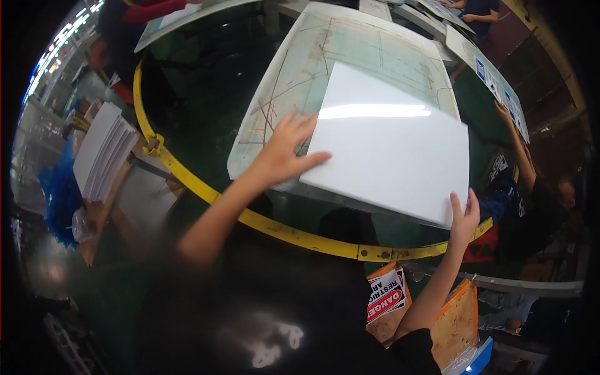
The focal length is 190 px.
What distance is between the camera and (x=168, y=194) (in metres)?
0.977

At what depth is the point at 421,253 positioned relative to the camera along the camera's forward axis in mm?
480

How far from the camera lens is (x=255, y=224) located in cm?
47.7

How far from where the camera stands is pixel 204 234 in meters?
0.253

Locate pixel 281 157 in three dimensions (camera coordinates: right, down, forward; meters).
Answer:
(-0.030, -0.045, 0.257)

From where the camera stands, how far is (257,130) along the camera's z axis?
37.1cm

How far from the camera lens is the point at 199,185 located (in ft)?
1.572

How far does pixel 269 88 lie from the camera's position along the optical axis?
39.5cm

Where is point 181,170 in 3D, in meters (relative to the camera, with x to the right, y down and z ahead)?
(-0.368, -0.060, 0.491)

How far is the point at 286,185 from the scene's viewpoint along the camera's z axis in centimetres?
35.2

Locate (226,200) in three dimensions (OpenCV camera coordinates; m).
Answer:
(-0.112, 0.014, 0.260)

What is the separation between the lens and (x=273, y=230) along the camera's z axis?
1.559ft
